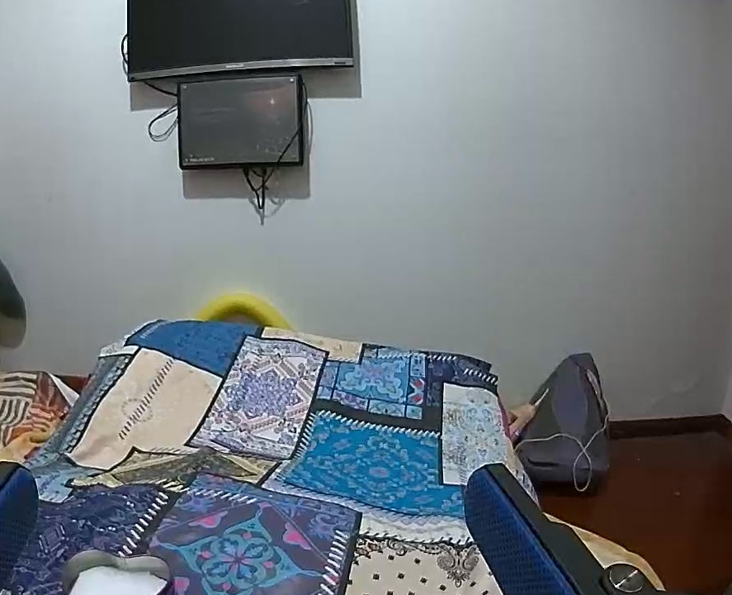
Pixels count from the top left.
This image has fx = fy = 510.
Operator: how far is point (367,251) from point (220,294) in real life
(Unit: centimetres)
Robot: 50.8 cm
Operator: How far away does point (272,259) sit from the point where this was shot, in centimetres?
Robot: 163.6 cm
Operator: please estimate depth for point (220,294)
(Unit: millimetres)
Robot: 1656 mm
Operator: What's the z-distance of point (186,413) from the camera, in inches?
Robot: 31.2 in
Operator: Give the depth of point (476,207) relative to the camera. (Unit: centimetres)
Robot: 162.2 cm
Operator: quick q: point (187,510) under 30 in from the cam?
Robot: yes
